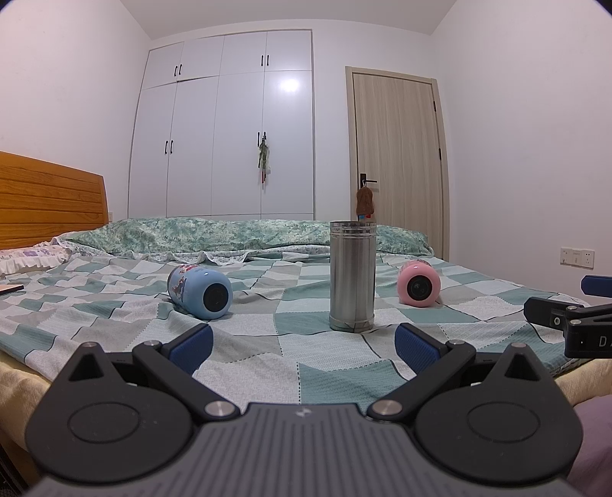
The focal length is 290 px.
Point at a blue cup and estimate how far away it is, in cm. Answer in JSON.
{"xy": [200, 291], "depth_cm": 41.1}
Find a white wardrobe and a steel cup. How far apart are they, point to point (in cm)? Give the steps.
White wardrobe: pixel (230, 126), depth: about 224.4 cm
Steel cup: pixel (352, 276), depth: about 36.5 cm
Gap in the image plane: about 134.6 cm
Depth gap = 224.4 - 36.5 = 187.9 cm
Distance = sqrt(gap in the image plane^2 + depth gap^2) = sqrt(134.6^2 + 187.9^2) = 231.1 cm
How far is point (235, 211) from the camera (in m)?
2.305
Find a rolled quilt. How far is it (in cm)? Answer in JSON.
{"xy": [230, 233], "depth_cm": 122.0}
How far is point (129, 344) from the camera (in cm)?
28.1
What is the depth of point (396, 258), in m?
1.062
